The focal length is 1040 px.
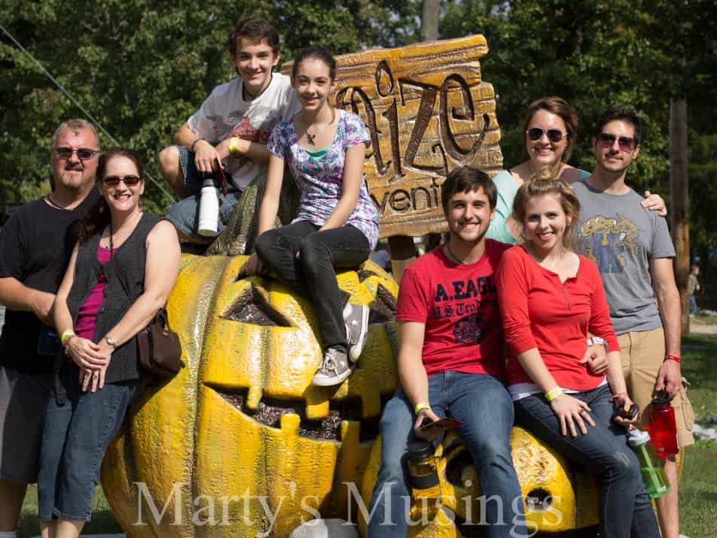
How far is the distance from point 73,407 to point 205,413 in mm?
513

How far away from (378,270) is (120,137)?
11.1 m

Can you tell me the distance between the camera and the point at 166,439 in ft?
13.5

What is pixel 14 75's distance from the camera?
17327mm

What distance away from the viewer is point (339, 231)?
4.35 m

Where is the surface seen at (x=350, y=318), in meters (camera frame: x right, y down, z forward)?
(-0.03, 0.20, 4.24)

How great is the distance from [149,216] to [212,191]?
2.07ft

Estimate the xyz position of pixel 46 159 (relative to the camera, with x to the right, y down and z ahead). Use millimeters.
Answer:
(-5353, -1872, 17852)

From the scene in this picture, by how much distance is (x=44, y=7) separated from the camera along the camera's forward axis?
1496 cm

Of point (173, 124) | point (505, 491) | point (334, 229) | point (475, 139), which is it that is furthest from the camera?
point (173, 124)

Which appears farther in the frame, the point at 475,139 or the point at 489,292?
the point at 475,139

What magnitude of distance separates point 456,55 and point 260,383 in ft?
8.34

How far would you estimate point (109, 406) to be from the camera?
13.1 ft

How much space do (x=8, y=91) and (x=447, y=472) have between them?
16.4 m

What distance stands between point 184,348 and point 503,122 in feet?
50.6

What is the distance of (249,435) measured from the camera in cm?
409

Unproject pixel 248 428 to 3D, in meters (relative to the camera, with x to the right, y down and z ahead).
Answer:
(-0.43, 0.62, 4.09)

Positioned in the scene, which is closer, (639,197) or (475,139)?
(639,197)

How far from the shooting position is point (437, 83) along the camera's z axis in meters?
5.89

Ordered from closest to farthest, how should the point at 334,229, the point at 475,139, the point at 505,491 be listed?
the point at 505,491 < the point at 334,229 < the point at 475,139

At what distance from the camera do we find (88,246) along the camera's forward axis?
4.19 meters

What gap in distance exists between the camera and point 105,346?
3938 mm

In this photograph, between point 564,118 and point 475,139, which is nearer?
point 564,118
